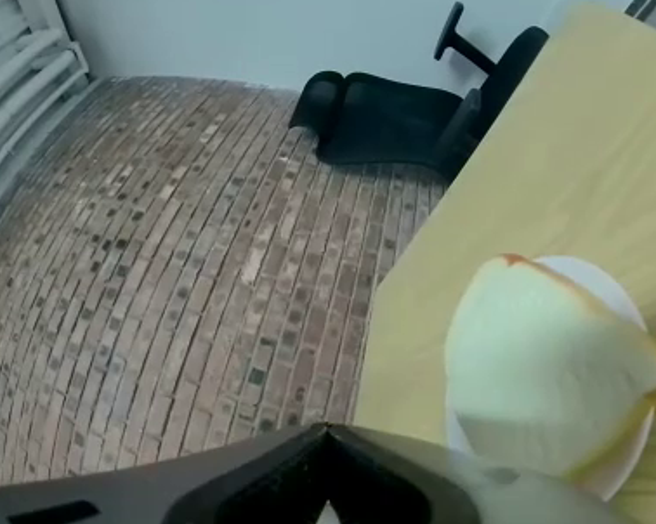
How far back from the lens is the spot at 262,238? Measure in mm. Roughly 866 mm from the viewpoint.
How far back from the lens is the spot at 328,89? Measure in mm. Roughly 1046 mm from the viewpoint.
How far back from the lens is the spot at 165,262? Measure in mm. Roughly 778 mm from the viewpoint.
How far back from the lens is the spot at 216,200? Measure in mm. Roughly 916 mm from the viewpoint.
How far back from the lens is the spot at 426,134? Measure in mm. Roughly 944 mm from the viewpoint.
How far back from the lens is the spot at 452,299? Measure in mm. Roughly 265 mm from the viewpoint.
